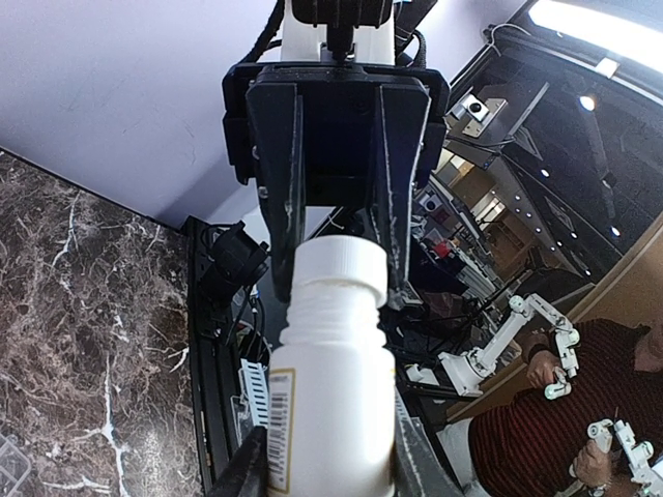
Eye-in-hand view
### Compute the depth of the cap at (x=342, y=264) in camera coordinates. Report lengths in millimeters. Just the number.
90

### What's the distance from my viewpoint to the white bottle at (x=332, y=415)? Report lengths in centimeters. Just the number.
7

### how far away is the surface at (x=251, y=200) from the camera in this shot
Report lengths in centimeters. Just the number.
75

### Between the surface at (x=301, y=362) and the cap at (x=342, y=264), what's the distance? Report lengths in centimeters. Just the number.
3

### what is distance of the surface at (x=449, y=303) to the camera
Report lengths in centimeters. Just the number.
361

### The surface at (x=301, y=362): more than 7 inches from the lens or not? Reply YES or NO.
NO

